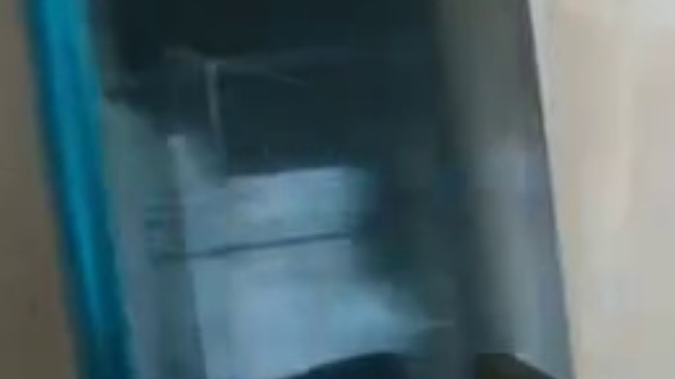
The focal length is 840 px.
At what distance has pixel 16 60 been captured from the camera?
11.7 cm

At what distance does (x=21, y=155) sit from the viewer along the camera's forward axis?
11.6 centimetres

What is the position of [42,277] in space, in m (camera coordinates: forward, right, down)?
(0.116, -0.042, 0.013)

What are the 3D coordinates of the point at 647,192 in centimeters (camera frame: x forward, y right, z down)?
(17.9, 6.2, 0.1)

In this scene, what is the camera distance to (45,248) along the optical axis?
0.116 metres

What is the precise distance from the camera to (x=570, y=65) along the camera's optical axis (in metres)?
0.171

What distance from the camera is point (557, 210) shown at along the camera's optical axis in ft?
0.545

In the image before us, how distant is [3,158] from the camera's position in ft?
0.375

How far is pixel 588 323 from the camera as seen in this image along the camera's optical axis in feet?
0.553

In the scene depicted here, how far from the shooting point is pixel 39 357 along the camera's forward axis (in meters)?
0.115

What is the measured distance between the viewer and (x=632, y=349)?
0.174 meters
